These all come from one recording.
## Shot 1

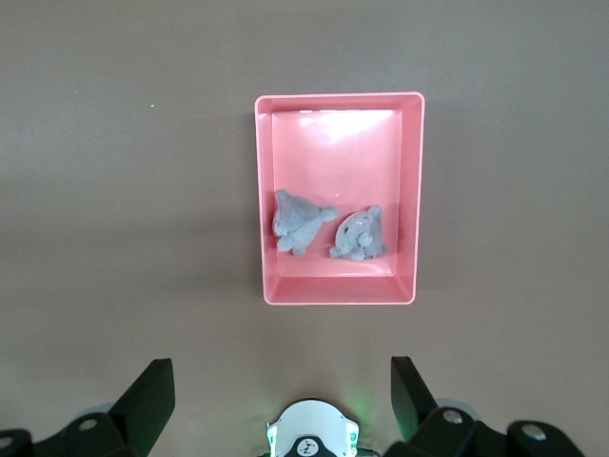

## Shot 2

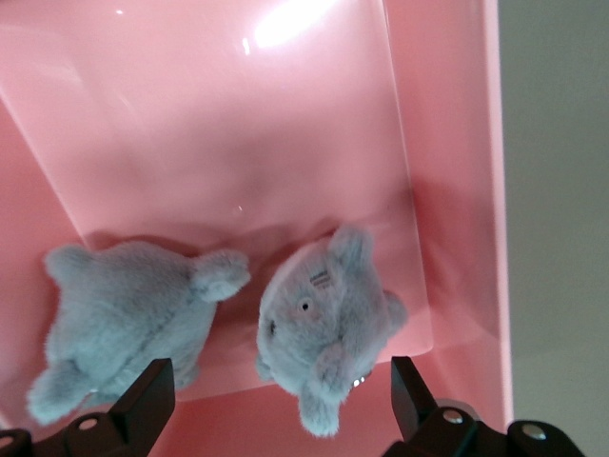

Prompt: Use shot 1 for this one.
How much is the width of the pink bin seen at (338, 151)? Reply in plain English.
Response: Looks like 24.8 cm.

